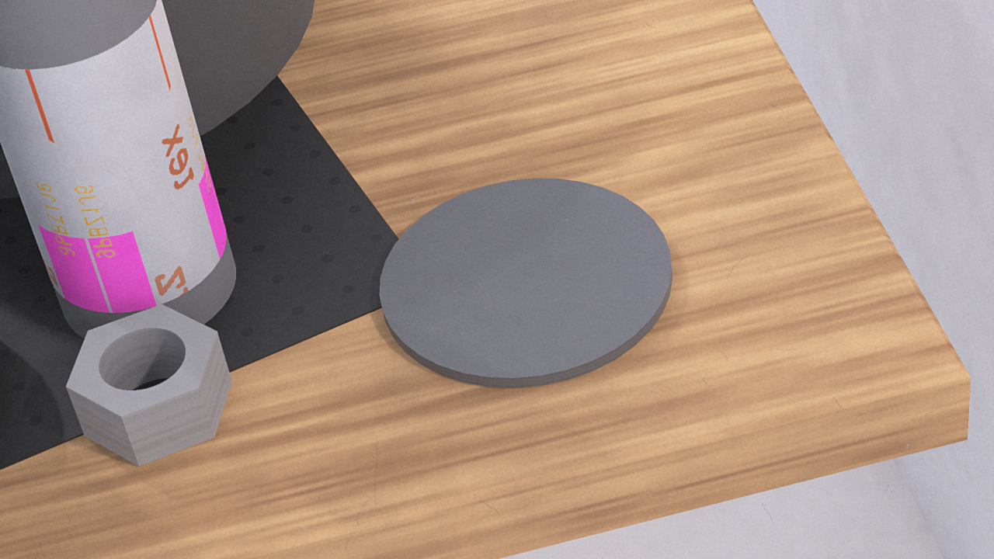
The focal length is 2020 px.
Q1. How much is the width of the nut?
A1. 4.4 cm.

Q2. How far does the nut at 141,362 sit from the coaster at 526,282?
A2. 11.4 cm.

